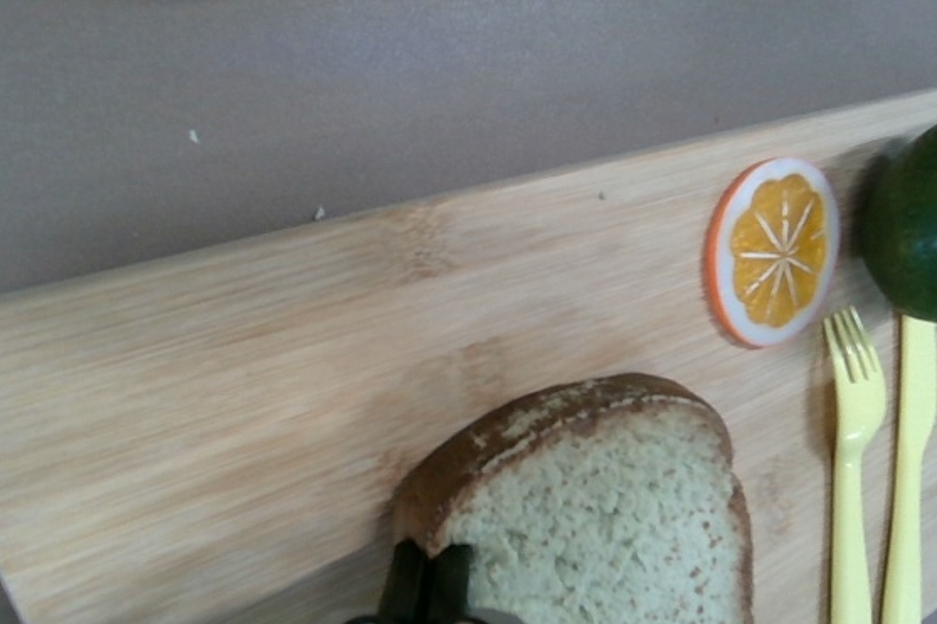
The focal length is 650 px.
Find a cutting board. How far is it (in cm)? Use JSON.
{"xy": [177, 438], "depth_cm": 13.4}
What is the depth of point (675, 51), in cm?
19.0
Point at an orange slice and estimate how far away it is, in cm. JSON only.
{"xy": [774, 227], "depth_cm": 19.7}
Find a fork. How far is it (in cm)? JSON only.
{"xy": [857, 370], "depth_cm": 22.0}
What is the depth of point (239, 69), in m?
0.14
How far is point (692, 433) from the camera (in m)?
0.17
